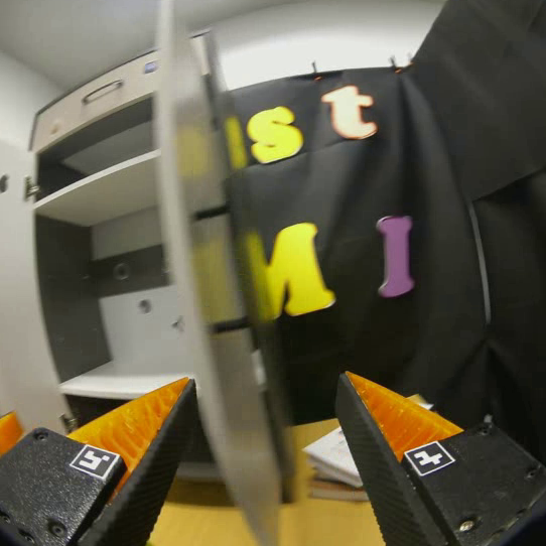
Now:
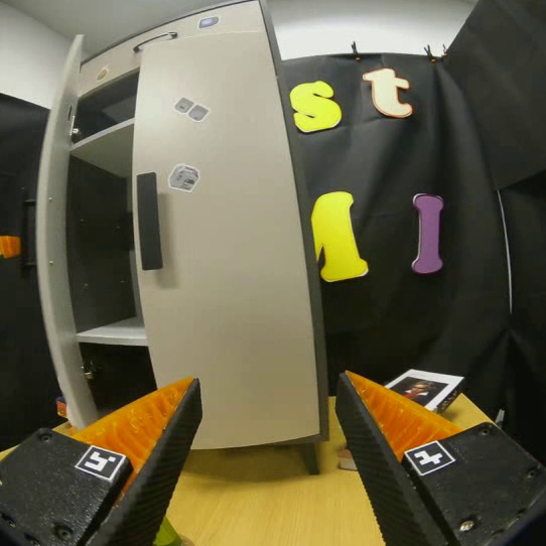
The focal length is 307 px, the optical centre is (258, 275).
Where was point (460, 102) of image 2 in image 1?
[428, 114]
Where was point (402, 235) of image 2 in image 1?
[369, 260]
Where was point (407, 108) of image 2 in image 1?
[370, 127]
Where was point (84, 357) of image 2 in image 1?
[69, 406]
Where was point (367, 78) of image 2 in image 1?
[327, 99]
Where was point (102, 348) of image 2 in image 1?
[85, 399]
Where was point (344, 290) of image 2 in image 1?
[311, 321]
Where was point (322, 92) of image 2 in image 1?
[282, 118]
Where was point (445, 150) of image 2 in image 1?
[413, 167]
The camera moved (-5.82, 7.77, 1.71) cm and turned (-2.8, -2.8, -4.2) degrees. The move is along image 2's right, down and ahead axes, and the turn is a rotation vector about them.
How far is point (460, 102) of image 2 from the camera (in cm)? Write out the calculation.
Same point in image 1: (428, 114)
Lens distortion: too large to triangulate
Depth ≈ 79.6 cm
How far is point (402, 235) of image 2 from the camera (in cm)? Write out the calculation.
Same point in image 1: (369, 260)
Lens distortion: too large to triangulate
Depth ≈ 89.2 cm
